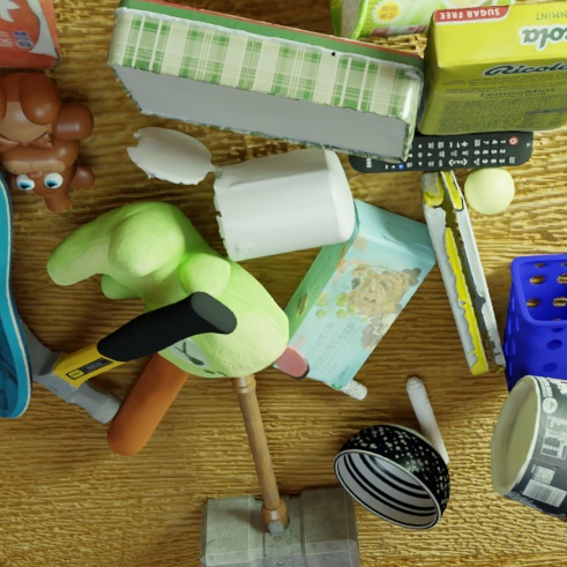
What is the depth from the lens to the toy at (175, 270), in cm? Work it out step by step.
Opposite edges: (85, 224), (279, 358)
Real size across the line of sight ≈ 19.3 cm
Apparent size = √((279 − 85)² + (358 − 224)²) = 236 px
Focal length ≈ 1060 px
Distance = focal length × real size / apparent size = 1060 × 19.3 / 236 = 86.7 cm
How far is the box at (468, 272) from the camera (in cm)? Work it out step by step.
Opposite edges: (436, 172), (488, 372)
Real size across the line of sight ≈ 17.6 cm
Apparent size = √((488 − 436)² + (372 − 172)²) = 207 px
Distance = focal length × real size / apparent size = 1060 × 17.6 / 207 = 90.1 cm
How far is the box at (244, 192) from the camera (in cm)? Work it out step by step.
Opposite edges: (131, 160), (351, 190)
Real size across the line of sight ≈ 17.0 cm
Apparent size = √((351 − 131)² + (190 − 160)²) = 222 px
Distance = focal length × real size / apparent size = 1060 × 17.0 / 222 = 81.2 cm
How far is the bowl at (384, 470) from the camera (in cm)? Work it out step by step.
Opposite edges: (336, 477), (450, 477)
Real size across the line of sight ≈ 11.5 cm
Apparent size = 450 − 336 = 114 px
Distance = focal length × real size / apparent size = 1060 × 11.5 / 114 = 106.9 cm
